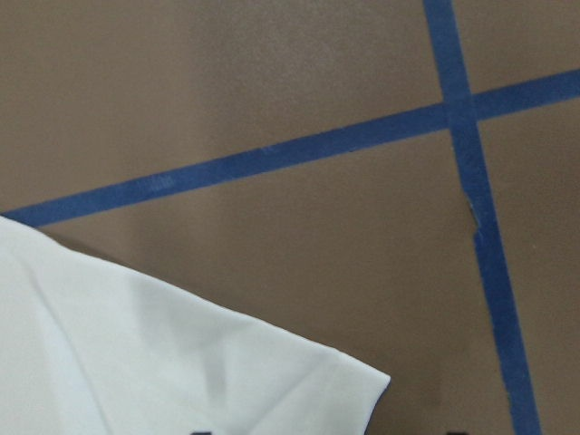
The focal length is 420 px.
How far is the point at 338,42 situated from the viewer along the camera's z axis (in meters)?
0.163

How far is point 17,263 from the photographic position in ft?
0.599

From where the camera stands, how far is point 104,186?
0.178 meters

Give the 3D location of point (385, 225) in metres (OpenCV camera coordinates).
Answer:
(0.037, 0.004, 0.164)

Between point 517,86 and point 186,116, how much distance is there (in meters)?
0.128

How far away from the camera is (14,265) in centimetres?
18.3

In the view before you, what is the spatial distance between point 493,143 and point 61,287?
0.186 metres

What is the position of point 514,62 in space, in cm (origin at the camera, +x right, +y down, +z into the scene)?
(8.3, -5.7, 15.5)

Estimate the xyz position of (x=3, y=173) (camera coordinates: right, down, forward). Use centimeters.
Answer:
(-12.7, -1.9, 18.5)

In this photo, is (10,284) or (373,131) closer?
(373,131)

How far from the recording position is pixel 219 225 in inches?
6.79

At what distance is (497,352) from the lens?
161 millimetres

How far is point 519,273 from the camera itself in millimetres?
158

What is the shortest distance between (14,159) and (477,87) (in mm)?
194

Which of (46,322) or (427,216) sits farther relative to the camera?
(46,322)

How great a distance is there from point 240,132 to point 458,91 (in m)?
0.085

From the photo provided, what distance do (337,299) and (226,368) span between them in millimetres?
54

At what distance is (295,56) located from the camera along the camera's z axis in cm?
16.5

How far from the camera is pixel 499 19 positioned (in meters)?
0.155

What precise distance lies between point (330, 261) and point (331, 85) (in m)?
0.069
